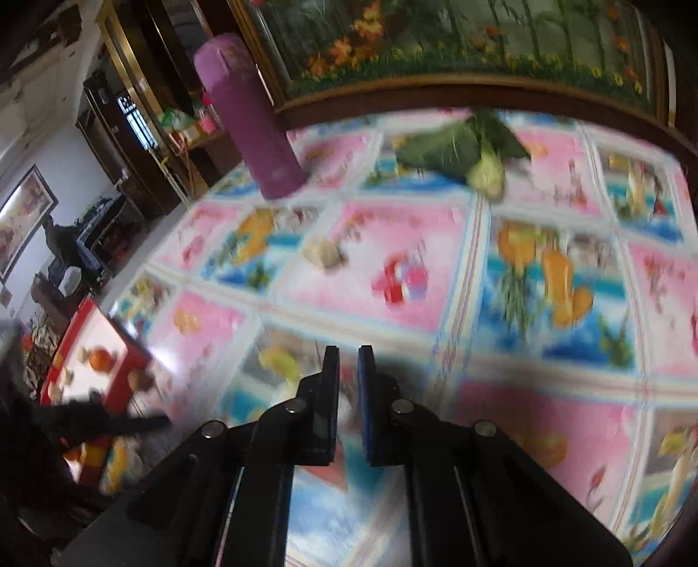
Estimate how far from the lens pixel 549,411 is. Use mm. 101
Estimate how far from the lens pixel 314,470 is. Use mm. 123
Estimate how far from the lens pixel 357,480 is. Use mm. 114
Estimate how far from the lens pixel 287,339 is. Use mm. 185
Estimate how far from the lens pixel 224,92 is. Use mm. 209
